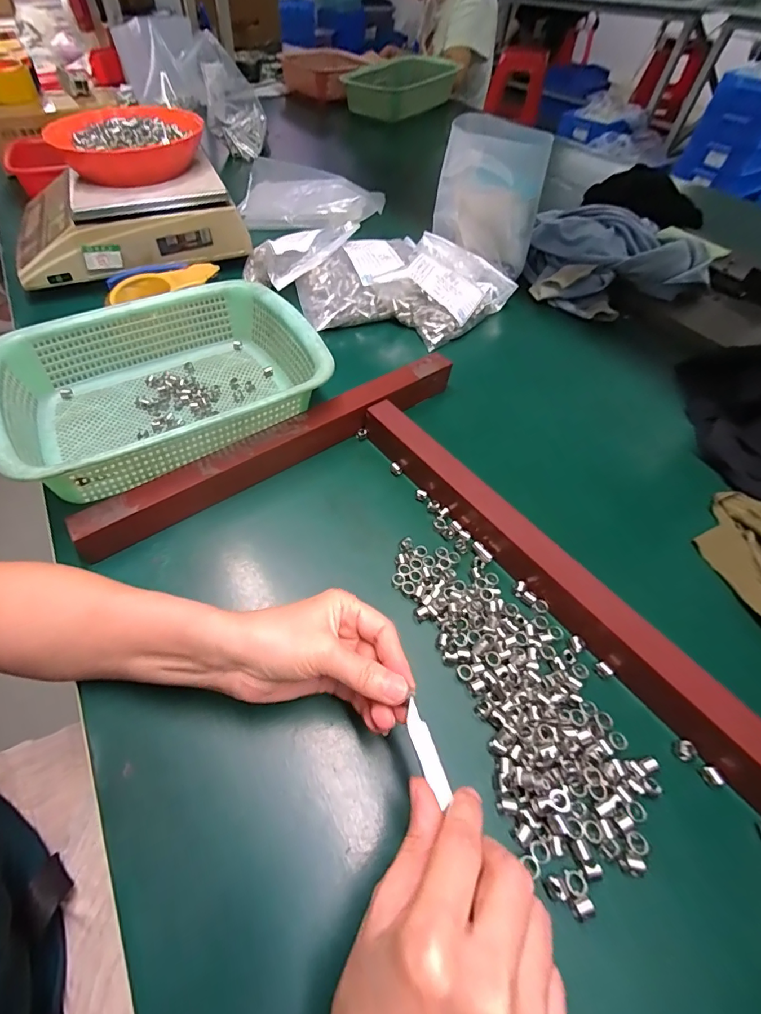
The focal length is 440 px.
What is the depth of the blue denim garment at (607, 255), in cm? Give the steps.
Edge pixels: (529, 247), (709, 284)
True size ≈ 25.2 cm
Size in the image = √((709 − 529)² + (284 − 247)²) = 184 px
Depth = focal length × true size / size in the image = 440 × 25.2 / 184 = 60.3 cm
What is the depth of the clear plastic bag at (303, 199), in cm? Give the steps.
Edge pixels: (248, 181), (383, 210)
True size ≈ 24.7 cm
Size in the image = √((383 − 248)² + (210 − 181)²) = 138 px
Depth = focal length × true size / size in the image = 440 × 24.7 / 138 = 78.8 cm
